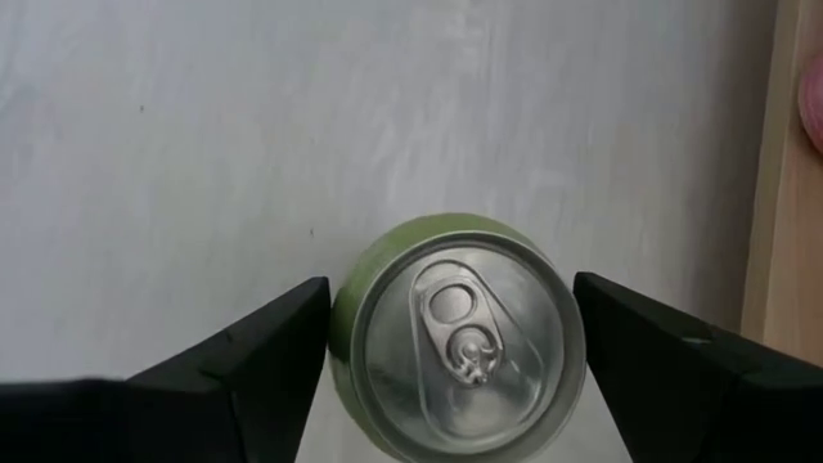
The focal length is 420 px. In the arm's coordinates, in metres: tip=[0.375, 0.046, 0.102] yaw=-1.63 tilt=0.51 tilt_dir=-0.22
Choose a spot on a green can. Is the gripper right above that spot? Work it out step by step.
Green can: pixel (457, 340)
Spot straight below the gripper: (448, 301)
Offset right in the picture ≈ -0.002 m
Offset up in the picture ≈ -0.007 m
Picture right, in the arm's axes = (cos(yaw), sin(yaw)) = (cos(-1.63), sin(-1.63)) = (-0.059, -0.998)
Picture up, in the arm's axes = (-sin(yaw), cos(yaw)) = (0.998, -0.059)
Move = offset right × picture right + offset up × picture up = -0.002 × (-0.059, -0.998) + (-0.007) × (0.998, -0.059) = (-0.007, 0.002) m
Target = tip + move = (0.375, 0.046) + (-0.007, 0.002) = (0.368, 0.048) m
Length of the move = √((-0.007)² + 0.002²) = 0.007 m
Lined up (within 0.02 m)? 0.007 < 0.02, so yes
